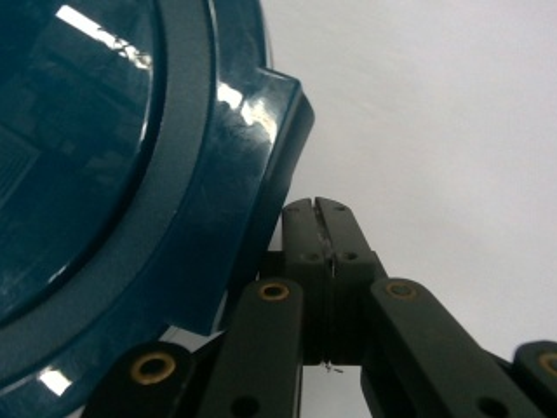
[INFO] pixel [338, 128] camera range (centimetres): 16
[INFO] closer to camera (pixel [465, 18] vs pixel [251, 293]): pixel [251, 293]
[INFO] pixel [524, 117] distance from lens (centimetres): 16
[INFO] camera-to-pixel [538, 187] distance (centimetres): 16
[INFO] depth to pixel [385, 180] (centimetres): 16
[INFO] pixel [366, 40] depth value (centimetres): 16
